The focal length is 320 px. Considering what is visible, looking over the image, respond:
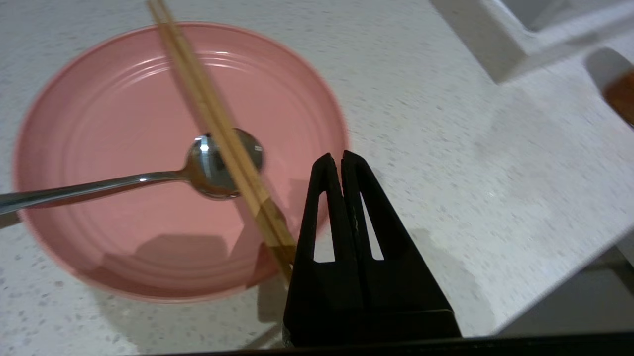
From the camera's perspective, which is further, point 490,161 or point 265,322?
point 490,161

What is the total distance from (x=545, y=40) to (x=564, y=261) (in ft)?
0.67

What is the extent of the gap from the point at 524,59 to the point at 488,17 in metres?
0.06

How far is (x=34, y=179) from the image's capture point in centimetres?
18.2

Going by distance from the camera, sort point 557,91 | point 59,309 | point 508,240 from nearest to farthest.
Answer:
point 59,309, point 508,240, point 557,91

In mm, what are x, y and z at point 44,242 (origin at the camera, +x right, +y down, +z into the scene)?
(-141, 31, 165)

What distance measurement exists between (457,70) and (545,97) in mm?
95

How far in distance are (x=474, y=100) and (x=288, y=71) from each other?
7.09 inches

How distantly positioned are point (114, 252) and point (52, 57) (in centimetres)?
16.9

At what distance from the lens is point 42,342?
16.9cm

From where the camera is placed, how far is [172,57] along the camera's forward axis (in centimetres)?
23.6

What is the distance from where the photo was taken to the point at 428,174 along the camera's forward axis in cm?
25.7

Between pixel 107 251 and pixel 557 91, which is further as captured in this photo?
pixel 557 91

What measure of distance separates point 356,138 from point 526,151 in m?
0.16

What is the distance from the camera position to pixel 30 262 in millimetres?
185

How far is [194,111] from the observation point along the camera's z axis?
235mm

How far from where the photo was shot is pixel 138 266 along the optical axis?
7.28 inches

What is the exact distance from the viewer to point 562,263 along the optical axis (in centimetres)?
24.2

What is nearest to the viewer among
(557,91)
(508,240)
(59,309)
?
(59,309)

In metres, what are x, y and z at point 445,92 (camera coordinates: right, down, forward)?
(0.122, -0.085, 0.302)

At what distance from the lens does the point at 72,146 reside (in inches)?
8.02

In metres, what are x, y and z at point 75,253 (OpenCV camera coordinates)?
(-0.131, 0.039, 0.173)

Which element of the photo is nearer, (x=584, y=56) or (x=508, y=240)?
(x=508, y=240)
